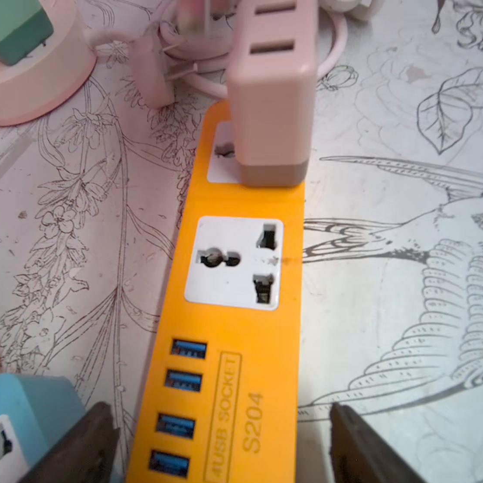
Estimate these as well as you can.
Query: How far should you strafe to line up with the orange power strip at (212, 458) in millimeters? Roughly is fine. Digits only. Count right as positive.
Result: -3
